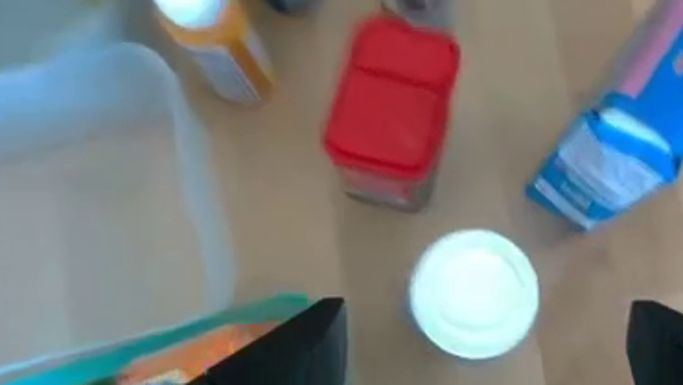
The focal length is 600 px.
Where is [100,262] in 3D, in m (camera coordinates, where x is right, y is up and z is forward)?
(-0.123, -0.037, 0.331)

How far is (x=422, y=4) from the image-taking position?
0.994ft

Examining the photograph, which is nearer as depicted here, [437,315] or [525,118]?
[437,315]

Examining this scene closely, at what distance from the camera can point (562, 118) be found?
320 millimetres

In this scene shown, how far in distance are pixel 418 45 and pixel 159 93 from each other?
14.5 centimetres

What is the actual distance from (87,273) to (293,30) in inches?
6.67

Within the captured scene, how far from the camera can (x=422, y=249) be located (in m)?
0.313

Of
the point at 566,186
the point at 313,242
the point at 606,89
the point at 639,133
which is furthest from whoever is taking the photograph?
the point at 313,242

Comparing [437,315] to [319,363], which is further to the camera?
[437,315]

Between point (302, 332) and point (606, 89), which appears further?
point (606, 89)

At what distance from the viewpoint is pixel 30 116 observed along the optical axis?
31.8 centimetres

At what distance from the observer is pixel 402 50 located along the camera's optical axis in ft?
0.824

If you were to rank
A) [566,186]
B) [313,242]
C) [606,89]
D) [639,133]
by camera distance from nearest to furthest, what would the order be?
[639,133], [606,89], [566,186], [313,242]

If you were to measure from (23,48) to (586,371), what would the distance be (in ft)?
1.145

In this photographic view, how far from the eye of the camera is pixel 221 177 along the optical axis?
0.334 m

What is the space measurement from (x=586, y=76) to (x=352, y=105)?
0.508 feet

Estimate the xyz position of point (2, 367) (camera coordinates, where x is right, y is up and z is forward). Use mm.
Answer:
(-167, -88, 323)

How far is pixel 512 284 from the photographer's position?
0.200m

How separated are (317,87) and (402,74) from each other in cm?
9.9

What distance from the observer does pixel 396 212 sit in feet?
1.047

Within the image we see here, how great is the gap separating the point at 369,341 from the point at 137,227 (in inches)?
5.33

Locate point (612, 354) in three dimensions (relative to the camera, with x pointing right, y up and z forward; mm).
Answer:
(140, -84, 289)

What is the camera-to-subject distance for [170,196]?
1.099 feet
